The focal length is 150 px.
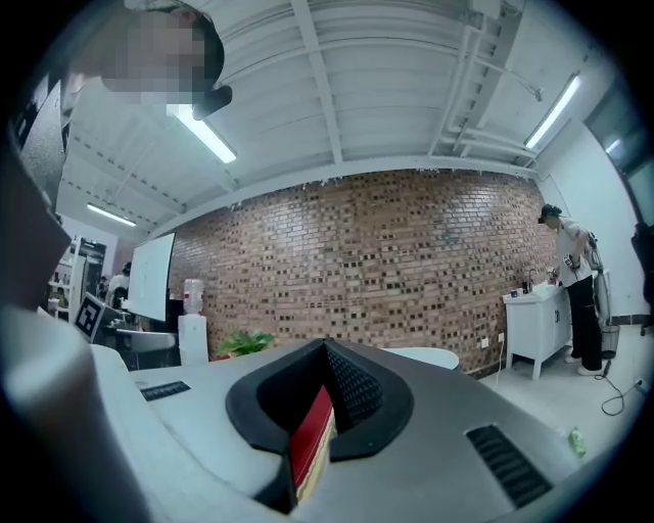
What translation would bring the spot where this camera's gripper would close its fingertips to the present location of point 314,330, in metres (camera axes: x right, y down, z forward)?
(-0.115, 0.777, 1.610)

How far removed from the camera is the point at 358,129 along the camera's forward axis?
185.4cm

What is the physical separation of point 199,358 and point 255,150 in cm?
335.0

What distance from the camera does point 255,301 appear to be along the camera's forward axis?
77.10 inches

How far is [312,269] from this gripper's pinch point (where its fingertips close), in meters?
1.791

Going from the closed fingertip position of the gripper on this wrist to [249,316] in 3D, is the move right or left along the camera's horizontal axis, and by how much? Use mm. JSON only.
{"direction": "left", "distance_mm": 1018}

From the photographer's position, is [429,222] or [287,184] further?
[287,184]

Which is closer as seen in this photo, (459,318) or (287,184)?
(459,318)

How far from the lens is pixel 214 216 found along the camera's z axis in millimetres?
2566

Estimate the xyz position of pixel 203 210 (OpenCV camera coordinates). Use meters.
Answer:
(-2.532, -1.029, 2.678)

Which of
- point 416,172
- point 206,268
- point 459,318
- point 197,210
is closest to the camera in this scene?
point 459,318

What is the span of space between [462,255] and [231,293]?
3.198 metres

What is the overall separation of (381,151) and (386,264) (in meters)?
2.001

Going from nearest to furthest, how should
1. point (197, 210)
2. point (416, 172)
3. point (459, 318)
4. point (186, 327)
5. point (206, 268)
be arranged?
1. point (459, 318)
2. point (186, 327)
3. point (416, 172)
4. point (206, 268)
5. point (197, 210)

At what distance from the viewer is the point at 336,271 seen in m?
1.819

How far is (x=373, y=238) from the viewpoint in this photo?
182.3 cm

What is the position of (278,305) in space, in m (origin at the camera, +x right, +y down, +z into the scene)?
(-0.587, 0.587, 1.878)

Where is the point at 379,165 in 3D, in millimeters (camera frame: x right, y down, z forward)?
(836, -1429, 2061)

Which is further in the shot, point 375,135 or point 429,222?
point 375,135

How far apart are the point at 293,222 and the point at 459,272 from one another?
2.255m

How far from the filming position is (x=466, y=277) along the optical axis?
4.872ft

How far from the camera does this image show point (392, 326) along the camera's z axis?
5.109 feet

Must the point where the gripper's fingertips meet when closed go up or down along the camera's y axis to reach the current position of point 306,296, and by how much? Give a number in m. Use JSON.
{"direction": "down", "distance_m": 0.393}

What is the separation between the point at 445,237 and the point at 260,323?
2.637m

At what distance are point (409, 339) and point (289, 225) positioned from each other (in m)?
2.091

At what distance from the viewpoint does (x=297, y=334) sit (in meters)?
1.746

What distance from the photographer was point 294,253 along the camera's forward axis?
1.991 meters
